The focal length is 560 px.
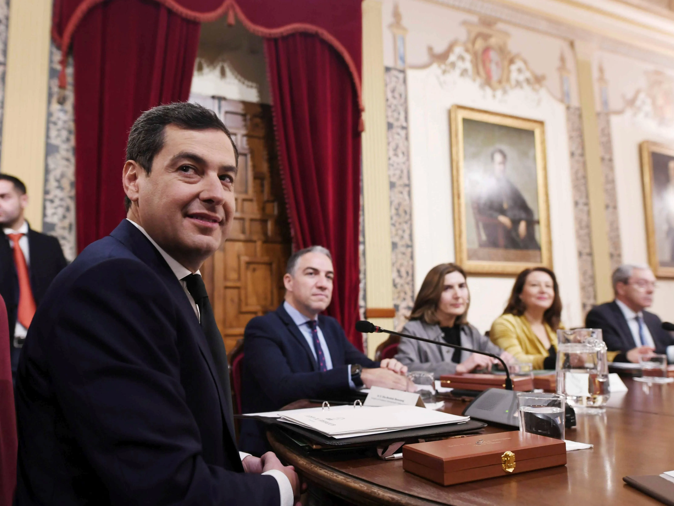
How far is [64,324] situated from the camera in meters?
0.85

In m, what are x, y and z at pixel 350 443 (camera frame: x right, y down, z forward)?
(0.02, 0.35, 1.05)

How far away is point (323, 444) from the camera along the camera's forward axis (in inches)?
41.8

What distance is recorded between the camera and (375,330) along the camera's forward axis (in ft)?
5.46

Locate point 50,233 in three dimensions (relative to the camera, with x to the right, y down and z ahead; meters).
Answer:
(-1.81, -0.13, 3.45)

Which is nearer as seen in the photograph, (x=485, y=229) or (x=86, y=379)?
(x=86, y=379)

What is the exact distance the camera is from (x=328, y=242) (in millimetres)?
4291

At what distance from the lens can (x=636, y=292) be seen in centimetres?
395

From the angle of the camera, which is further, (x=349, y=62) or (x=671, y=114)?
(x=671, y=114)

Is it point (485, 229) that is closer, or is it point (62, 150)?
point (62, 150)

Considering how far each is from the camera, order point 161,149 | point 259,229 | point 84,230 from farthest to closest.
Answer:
1. point 259,229
2. point 84,230
3. point 161,149

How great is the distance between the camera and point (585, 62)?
19.9ft

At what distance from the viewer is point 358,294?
175 inches

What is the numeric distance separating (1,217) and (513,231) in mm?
4184

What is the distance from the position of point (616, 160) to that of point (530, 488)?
6019mm

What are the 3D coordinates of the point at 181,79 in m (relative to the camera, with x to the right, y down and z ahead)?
(-1.09, -1.21, 3.88)

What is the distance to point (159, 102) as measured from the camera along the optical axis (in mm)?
3742

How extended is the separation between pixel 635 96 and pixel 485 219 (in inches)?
104

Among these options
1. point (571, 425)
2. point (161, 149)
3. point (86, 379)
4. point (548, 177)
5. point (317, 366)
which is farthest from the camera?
point (548, 177)

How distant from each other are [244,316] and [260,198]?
36.9 inches

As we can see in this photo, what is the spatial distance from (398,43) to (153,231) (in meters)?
4.34

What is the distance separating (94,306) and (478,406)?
1006 mm

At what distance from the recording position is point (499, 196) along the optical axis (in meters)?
5.31
